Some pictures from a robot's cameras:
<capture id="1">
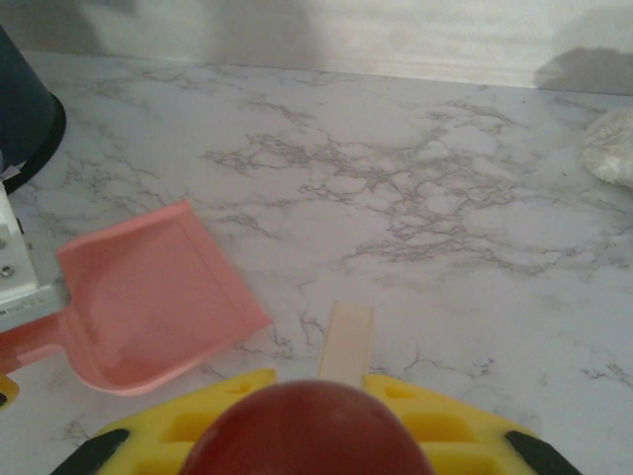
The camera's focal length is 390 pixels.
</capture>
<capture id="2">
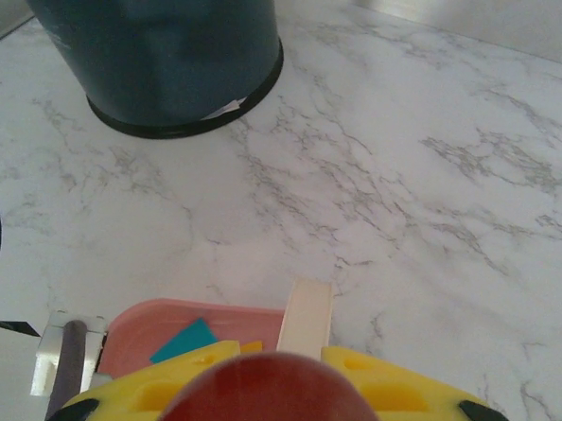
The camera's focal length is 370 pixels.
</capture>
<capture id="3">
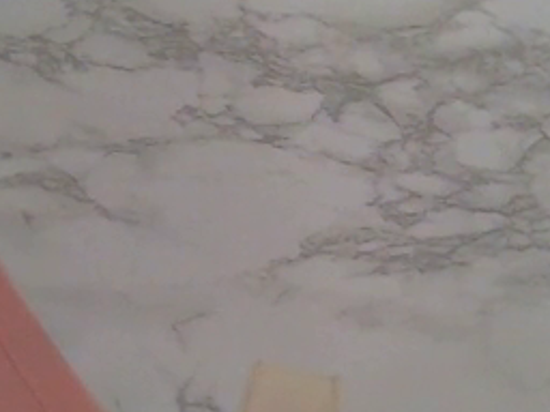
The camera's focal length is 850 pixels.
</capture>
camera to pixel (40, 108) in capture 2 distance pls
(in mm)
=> 425 mm
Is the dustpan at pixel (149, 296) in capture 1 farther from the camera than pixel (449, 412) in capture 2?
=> yes
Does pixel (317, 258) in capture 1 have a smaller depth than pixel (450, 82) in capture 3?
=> yes
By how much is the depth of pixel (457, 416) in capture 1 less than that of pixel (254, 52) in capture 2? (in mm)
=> 293 mm
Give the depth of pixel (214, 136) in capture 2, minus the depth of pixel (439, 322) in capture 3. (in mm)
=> 51 mm
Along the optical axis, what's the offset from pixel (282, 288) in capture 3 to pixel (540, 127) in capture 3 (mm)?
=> 52 mm
